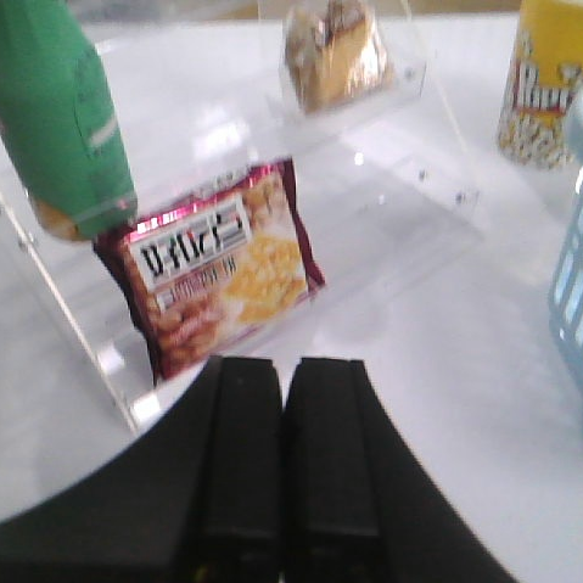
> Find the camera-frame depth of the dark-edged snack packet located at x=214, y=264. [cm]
38.9 cm
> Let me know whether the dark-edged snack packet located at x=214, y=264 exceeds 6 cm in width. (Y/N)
Y
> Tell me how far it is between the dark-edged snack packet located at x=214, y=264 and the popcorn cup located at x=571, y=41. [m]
0.347 m
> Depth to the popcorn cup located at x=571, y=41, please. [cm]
49.0 cm
